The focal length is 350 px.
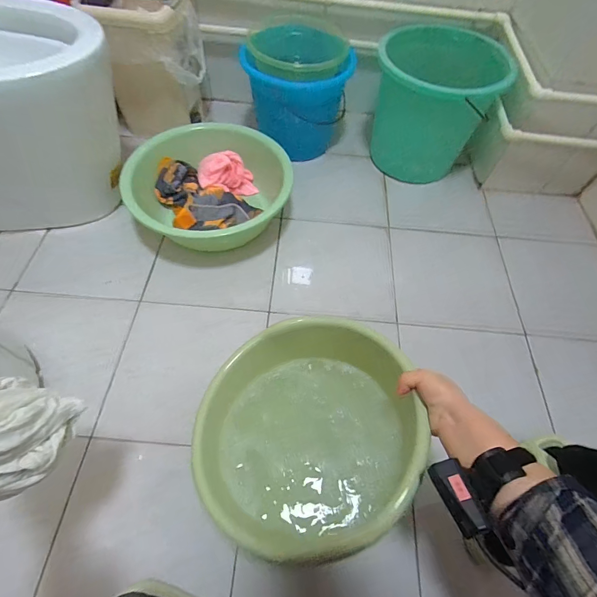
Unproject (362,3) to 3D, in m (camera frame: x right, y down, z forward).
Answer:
(0.204, -0.936, 1.104)

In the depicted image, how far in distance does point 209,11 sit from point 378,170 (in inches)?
29.77

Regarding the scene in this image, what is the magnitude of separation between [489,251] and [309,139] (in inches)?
26.34

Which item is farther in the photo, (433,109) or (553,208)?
(553,208)

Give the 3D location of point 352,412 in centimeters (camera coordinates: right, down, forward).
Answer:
(9.4, 19.8, 60.7)

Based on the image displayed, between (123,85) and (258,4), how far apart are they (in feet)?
1.631

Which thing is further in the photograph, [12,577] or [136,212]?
[136,212]

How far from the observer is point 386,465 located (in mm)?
547

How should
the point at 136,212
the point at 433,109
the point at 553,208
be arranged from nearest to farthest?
the point at 136,212 → the point at 433,109 → the point at 553,208

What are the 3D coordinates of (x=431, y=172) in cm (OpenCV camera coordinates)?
(40.5, -38.4, 106.2)

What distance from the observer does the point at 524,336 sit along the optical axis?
0.857 m

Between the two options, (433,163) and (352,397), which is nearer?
(352,397)

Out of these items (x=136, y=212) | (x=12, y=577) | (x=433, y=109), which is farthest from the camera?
(x=433, y=109)

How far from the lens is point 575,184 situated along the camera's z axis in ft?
3.682

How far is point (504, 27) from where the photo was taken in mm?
1026

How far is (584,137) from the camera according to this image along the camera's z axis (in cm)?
101.6

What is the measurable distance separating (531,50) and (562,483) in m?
1.153

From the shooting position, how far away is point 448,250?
0.987 metres

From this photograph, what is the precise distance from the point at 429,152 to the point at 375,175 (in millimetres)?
192

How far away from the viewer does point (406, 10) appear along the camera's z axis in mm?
1082

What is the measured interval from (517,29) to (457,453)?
1208mm

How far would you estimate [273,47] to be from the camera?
1.148 metres

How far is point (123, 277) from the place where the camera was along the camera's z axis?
2.895 ft
